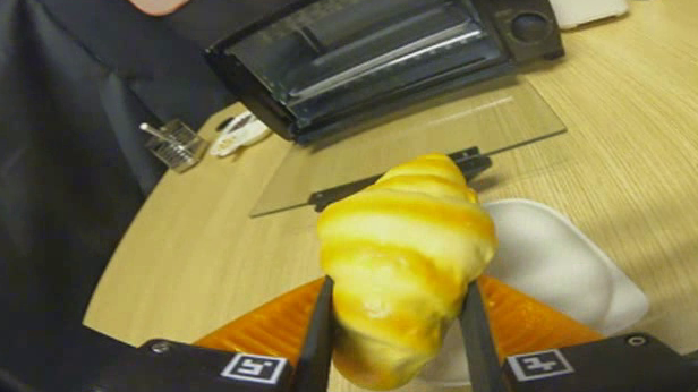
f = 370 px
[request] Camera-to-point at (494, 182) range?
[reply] 26.5 centimetres
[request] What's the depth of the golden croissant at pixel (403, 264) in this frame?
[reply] 11.6 centimetres
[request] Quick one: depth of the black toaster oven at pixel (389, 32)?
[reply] 43.4 centimetres
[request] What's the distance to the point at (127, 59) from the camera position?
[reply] 103.3 centimetres
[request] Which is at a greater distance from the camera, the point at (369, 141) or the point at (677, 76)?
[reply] the point at (369, 141)
